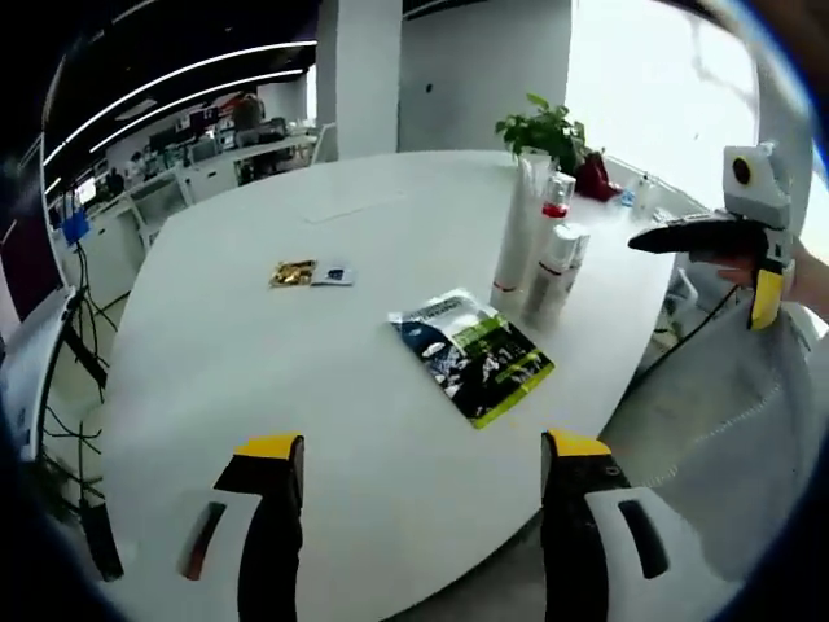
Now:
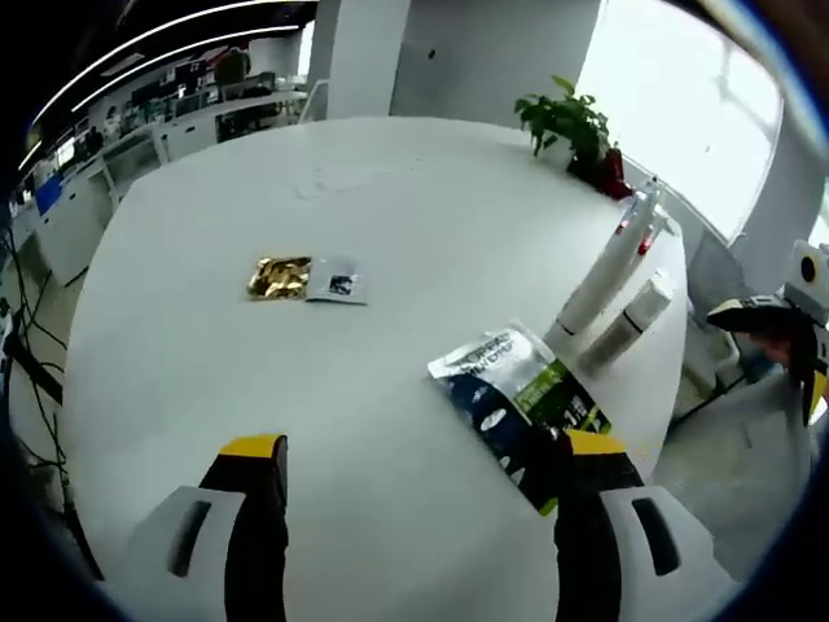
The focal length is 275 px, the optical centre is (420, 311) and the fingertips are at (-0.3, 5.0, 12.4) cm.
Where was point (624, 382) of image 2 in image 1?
[574, 335]
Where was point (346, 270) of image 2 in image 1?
[341, 265]
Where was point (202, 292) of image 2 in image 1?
[235, 286]
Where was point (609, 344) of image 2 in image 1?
[536, 292]
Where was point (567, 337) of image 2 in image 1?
[505, 295]
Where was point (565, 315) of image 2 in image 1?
[497, 275]
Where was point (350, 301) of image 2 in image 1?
[341, 283]
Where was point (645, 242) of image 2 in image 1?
[558, 206]
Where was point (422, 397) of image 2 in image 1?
[380, 337]
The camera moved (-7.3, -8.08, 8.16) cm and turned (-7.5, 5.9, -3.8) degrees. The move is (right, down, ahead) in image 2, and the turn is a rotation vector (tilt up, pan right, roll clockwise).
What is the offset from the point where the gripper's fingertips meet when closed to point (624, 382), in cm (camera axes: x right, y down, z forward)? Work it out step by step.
Match in image 1: (574, 335)
Lens distortion: too large to triangulate
Depth ≈ 24.2 cm
Right of the camera ≈ 23.3 cm
Down from the camera ≈ 8.2 cm
Offset = (right, down, depth) - fingertips = (23.3, 8.2, 24.2) - (-0.3, 5.0, 12.4) = (23.6, 3.2, 11.8) cm
Is that point where the fingertips would close? no
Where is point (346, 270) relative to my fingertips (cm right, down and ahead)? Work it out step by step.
Match in image 1: (341, 265)
Lens distortion: small
Corrected for the turn = (341, 265) rotated by (7.5, -5.9, 3.8) degrees = (311, 218)
Disparity in y = 218 - 270 = -52 px
Pixels from centre = 218 - 311 = -93 px
Depth = (focal length × move down - pixels from centre × move ahead) / disparity = (275 × (-8.08) - (-93) × 8.16) / (-52) = (-2222 - (-758.88)) / (-52) = -1463.12 / (-52) = 28.1 cm
Right of the camera ≈ -7.8 cm
Down from the camera ≈ -4.3 cm
Offset = (right, down, depth) - fingertips = (-7.8, -4.3, 28.1) - (-0.3, 5.0, 12.4) = (-7.5, -9.3, 15.7) cm
Is that point where the fingertips would close? no
